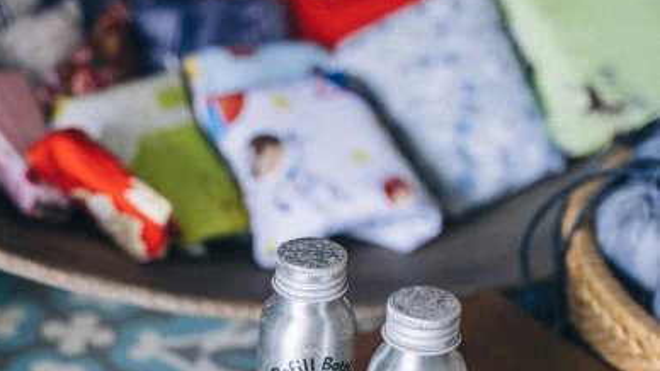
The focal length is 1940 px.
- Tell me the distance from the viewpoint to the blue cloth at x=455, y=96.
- Approx. 975 millimeters
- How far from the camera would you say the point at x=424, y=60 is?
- Approx. 983 millimeters
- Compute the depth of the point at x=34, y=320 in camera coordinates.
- Approx. 974 millimeters
